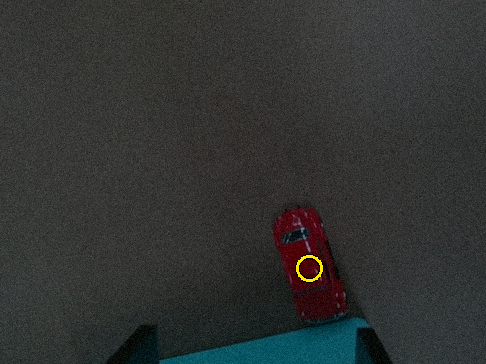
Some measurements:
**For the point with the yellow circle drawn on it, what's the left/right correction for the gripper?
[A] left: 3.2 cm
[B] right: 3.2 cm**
B

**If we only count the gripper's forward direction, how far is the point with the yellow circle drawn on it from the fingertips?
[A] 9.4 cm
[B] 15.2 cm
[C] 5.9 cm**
A

